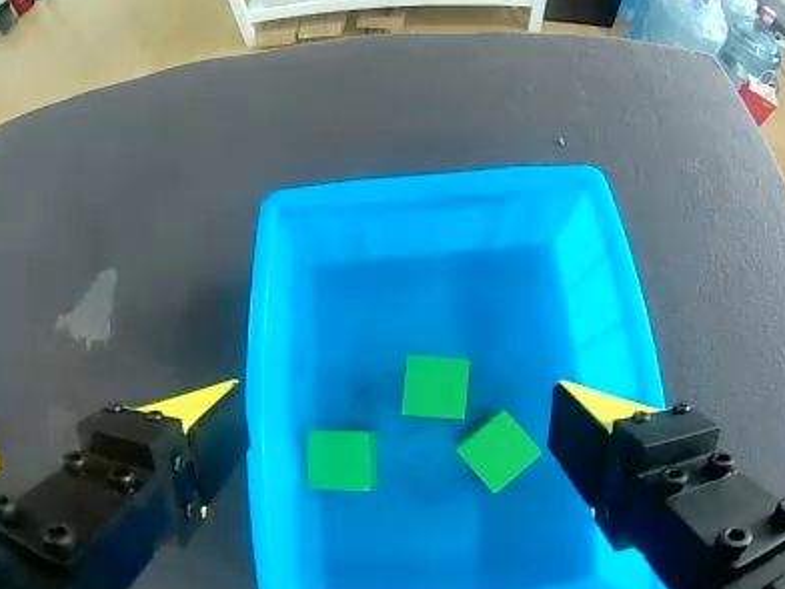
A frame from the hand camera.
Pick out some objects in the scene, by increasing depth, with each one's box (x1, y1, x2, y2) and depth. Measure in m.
green cube: [457, 411, 541, 493], 0.173 m
green cube: [306, 431, 376, 493], 0.186 m
green cube: [403, 355, 471, 421], 0.188 m

